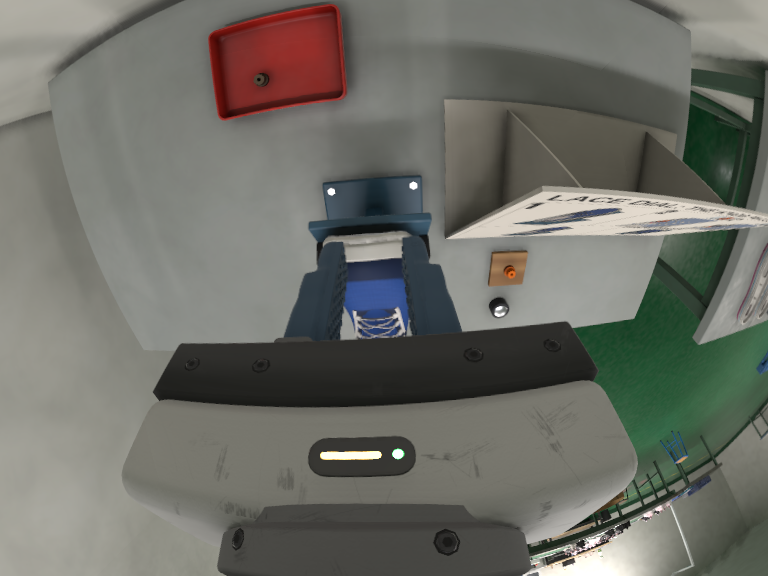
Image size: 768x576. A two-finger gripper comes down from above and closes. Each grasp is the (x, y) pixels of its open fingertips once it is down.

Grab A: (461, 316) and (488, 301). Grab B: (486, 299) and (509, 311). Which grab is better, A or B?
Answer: B

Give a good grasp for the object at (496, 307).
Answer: [[484, 312], [511, 298]]

